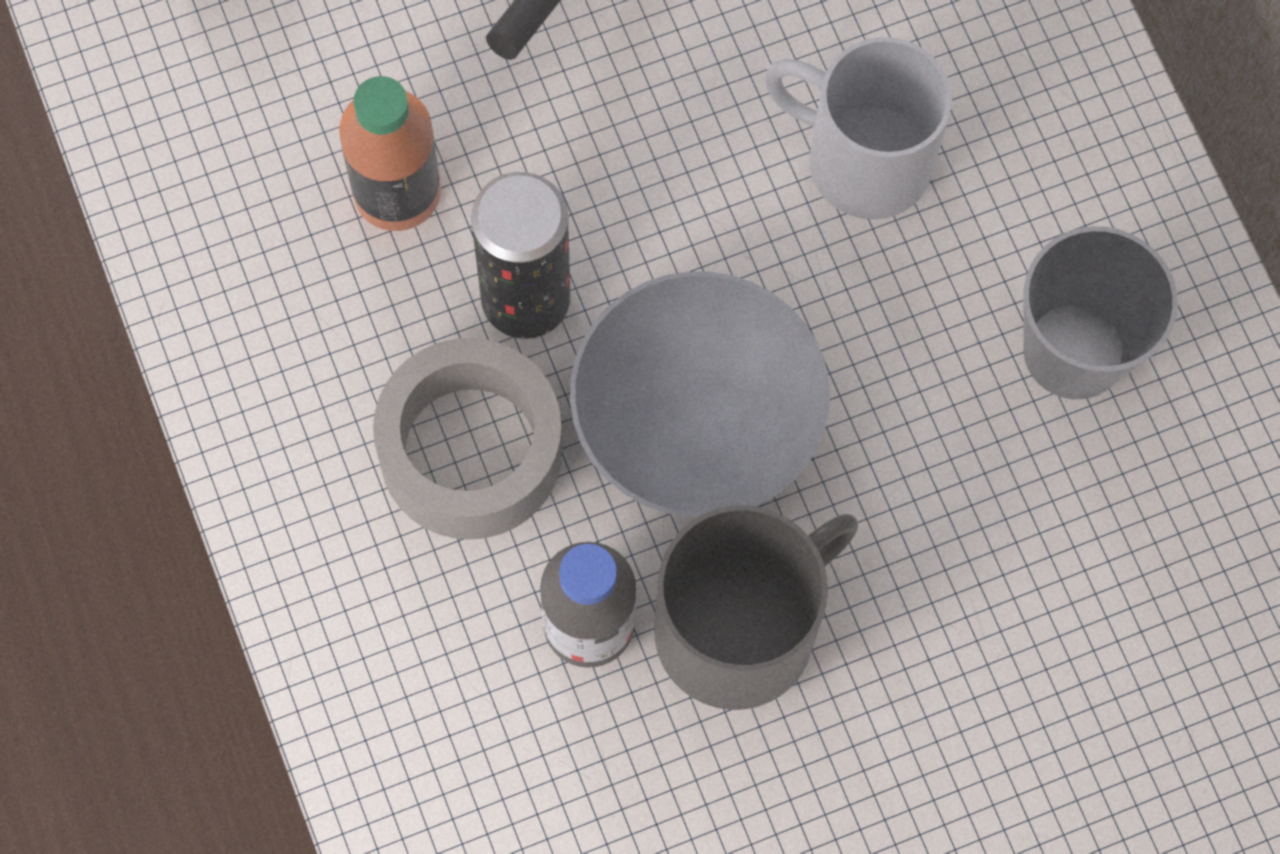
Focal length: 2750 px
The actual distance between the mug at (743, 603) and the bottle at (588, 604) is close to 0.4 feet.
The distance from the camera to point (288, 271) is 5.3 feet.
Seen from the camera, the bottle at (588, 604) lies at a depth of 4.8 feet.
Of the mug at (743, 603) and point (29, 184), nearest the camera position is the mug at (743, 603).
